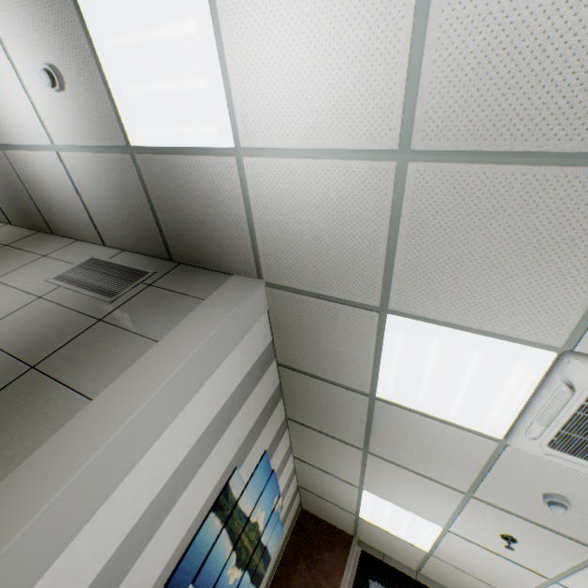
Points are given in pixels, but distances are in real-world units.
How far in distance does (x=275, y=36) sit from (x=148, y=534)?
9.53 feet

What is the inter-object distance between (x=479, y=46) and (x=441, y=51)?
13cm

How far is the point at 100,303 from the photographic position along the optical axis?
2.43 m

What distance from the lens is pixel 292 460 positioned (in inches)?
170

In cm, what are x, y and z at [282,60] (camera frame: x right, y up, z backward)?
(-6, 115, -148)

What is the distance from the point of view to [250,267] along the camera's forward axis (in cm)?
243

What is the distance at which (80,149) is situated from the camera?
256 cm

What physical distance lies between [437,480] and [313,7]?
12.3ft

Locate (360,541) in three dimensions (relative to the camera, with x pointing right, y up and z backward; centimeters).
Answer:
(111, -416, -500)

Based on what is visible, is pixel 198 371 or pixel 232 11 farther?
pixel 198 371

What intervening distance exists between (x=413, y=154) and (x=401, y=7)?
55 cm

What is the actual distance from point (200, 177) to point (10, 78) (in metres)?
1.91

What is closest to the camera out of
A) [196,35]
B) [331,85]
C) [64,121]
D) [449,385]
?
[331,85]

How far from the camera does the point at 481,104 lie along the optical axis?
125cm

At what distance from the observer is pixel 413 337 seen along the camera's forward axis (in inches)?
82.3

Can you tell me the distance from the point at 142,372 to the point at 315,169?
5.13 ft

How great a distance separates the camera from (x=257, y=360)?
2.71 meters

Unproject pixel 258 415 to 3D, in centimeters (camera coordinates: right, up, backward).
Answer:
(-35, -121, -297)

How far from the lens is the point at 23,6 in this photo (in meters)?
1.98

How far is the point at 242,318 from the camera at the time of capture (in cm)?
228

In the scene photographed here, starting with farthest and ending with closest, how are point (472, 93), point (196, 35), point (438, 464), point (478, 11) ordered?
1. point (438, 464)
2. point (196, 35)
3. point (472, 93)
4. point (478, 11)

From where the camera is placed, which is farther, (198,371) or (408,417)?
(408,417)

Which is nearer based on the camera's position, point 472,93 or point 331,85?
point 472,93
